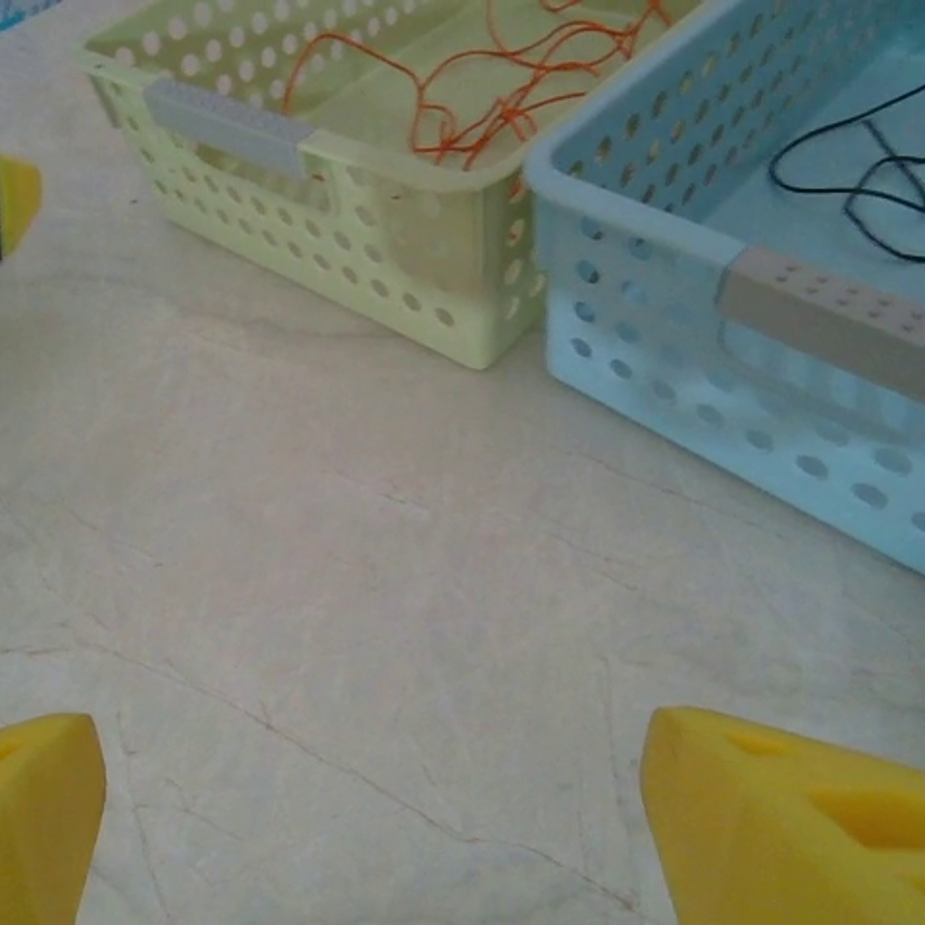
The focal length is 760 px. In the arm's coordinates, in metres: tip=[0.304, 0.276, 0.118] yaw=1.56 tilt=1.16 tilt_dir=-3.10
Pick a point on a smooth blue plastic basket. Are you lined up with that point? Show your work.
Smooth blue plastic basket: pixel (725, 309)
Going straight down, the gripper lands at: (424, 909)
Offset right in the picture ≈ 0.080 m
Offset up in the picture ≈ 0.105 m
Picture right, in the arm's axes = (cos(yaw), sin(yaw)) = (cos(1.56), sin(1.56)) = (0.011, 1.000)
Picture up, in the arm's axes = (-sin(yaw), cos(yaw)) = (-1.000, 0.011)
Move = offset right × picture right + offset up × picture up = 0.080 × (0.011, 1.000) + 0.105 × (-1.000, 0.011) = (-0.104, 0.081) m
Target = tip + move = (0.304, 0.276) + (-0.104, 0.081) = (0.200, 0.357) m
Length of the move = √((-0.104)² + 0.081²) = 0.132 m
Lined up (within 0.02 m)? 0.132 ≥ 0.02, so no
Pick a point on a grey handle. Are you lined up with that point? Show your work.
Grey handle: pixel (910, 347)
Going straight down, the gripper lands at: (424, 909)
Offset right in the picture ≈ 0.105 m
Offset up in the picture ≈ 0.079 m
Picture right, in the arm's axes = (cos(yaw), sin(yaw)) = (cos(1.56), sin(1.56)) = (0.011, 1.000)
Picture up, in the arm's axes = (-sin(yaw), cos(yaw)) = (-1.000, 0.011)
Move = offset right × picture right + offset up × picture up = 0.105 × (0.011, 1.000) + 0.079 × (-1.000, 0.011) = (-0.078, 0.106) m
Target = tip + move = (0.304, 0.276) + (-0.078, 0.106) = (0.226, 0.382) m
Length of the move = √((-0.078)² + 0.106²) = 0.132 m
Lined up (within 0.02 m)? 0.132 ≥ 0.02, so no
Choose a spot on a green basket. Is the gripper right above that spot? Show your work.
Green basket: pixel (332, 158)
Going straight down, the gripper lands at: (424, 909)
Offset right in the picture ≈ -0.011 m
Offset up in the picture ≈ 0.178 m
Picture right, in the arm's axes = (cos(yaw), sin(yaw)) = (cos(1.56), sin(1.56)) = (0.011, 1.000)
Picture up, in the arm's axes = (-sin(yaw), cos(yaw)) = (-1.000, 0.011)
Move = offset right × picture right + offset up × picture up = -0.011 × (0.011, 1.000) + 0.178 × (-1.000, 0.011) = (-0.178, -0.009) m
Target = tip + move = (0.304, 0.276) + (-0.178, -0.009) = (0.126, 0.267) m
Length of the move = √((-0.178)² + (-0.009)²) = 0.178 m
Lined up (within 0.02 m)? 0.178 ≥ 0.02, so no
